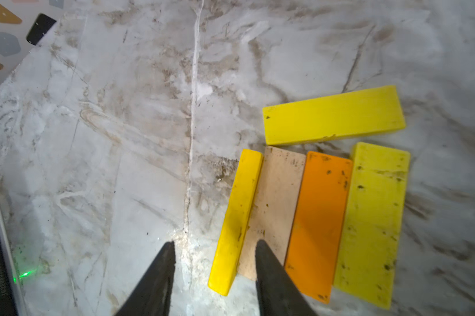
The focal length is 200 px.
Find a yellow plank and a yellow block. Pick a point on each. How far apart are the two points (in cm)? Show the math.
Yellow plank: at (233, 228), depth: about 13.4 cm
Yellow block: at (365, 269), depth: about 11.9 cm
Offset in the image plane: about 8.1 cm
Depth offset = 13.4 - 11.9 = 1.5 cm
Distance = sqrt(offset in the image plane^2 + depth offset^2) = sqrt(8.1^2 + 1.5^2) = 8.2 cm
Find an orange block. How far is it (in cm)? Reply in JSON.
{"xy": [311, 260], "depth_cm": 13.0}
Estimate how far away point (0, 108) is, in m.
0.286
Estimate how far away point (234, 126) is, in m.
0.176
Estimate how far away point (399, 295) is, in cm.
12.2
